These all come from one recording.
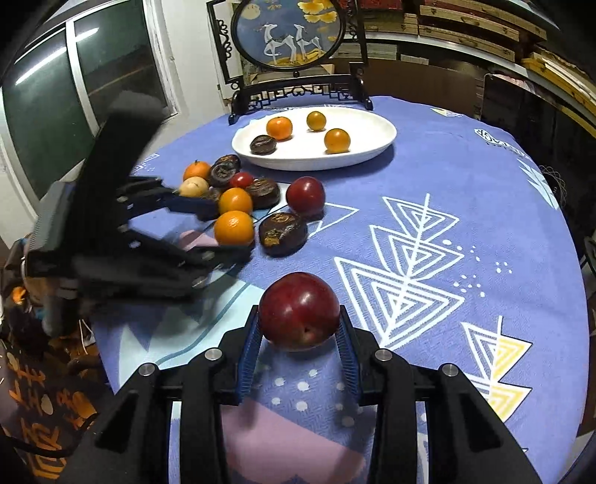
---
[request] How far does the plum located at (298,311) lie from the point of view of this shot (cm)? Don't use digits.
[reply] Ten centimetres.
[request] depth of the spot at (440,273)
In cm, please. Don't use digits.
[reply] Sixteen centimetres.
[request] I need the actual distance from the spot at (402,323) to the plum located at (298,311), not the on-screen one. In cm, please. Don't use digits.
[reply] Eight centimetres.
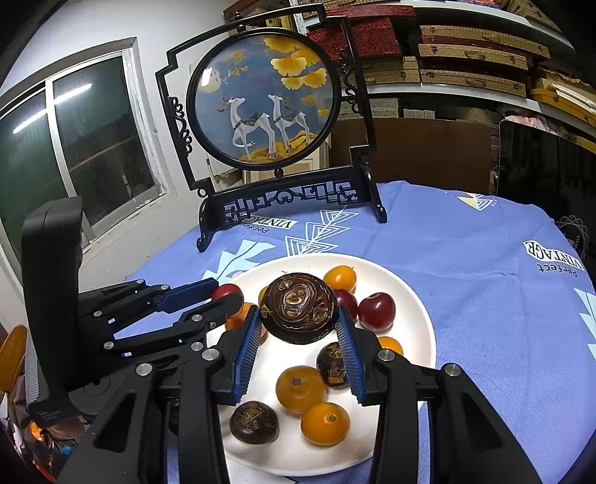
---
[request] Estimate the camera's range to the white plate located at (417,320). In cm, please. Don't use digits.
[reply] Nineteen centimetres.
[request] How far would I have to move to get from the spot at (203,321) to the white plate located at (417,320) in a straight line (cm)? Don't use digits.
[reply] Nineteen centimetres.
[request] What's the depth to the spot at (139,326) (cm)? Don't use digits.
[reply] Thirty centimetres.
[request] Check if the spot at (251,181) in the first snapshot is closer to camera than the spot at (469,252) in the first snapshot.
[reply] No.
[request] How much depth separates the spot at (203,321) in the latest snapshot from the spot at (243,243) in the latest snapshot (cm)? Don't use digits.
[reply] Thirty-one centimetres.
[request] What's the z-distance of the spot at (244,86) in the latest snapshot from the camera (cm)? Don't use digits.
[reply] Thirty-four centimetres.
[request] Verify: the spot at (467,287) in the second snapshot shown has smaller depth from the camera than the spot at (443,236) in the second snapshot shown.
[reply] Yes.
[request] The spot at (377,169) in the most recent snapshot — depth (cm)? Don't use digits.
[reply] One hundred six centimetres.
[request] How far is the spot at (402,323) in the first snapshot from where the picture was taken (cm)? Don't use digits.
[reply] Fourteen centimetres.
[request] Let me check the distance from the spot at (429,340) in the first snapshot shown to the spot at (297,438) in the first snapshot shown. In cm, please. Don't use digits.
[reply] Ten centimetres.
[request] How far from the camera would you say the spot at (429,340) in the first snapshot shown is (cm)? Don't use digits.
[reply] Twelve centimetres.
